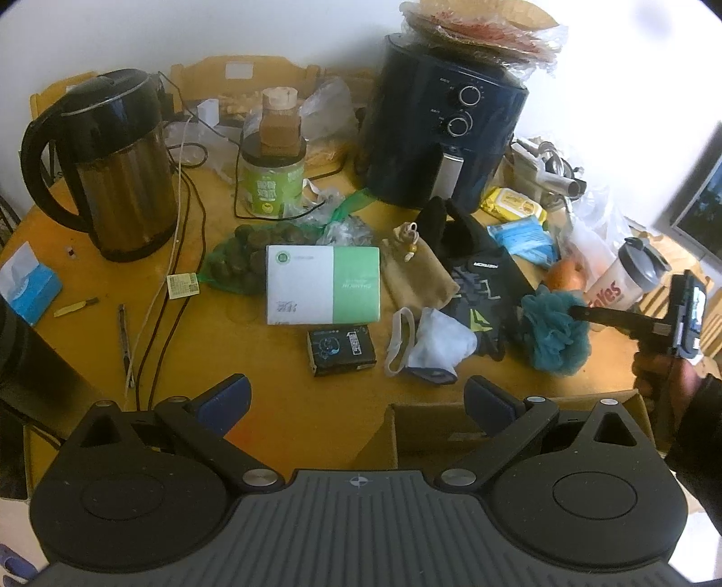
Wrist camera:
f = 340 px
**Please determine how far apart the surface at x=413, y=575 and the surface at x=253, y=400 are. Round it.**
33 cm.

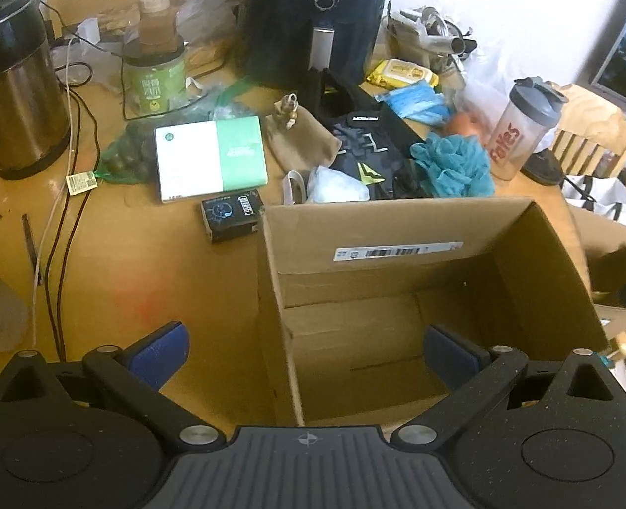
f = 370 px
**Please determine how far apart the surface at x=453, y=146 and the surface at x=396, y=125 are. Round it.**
8 cm.

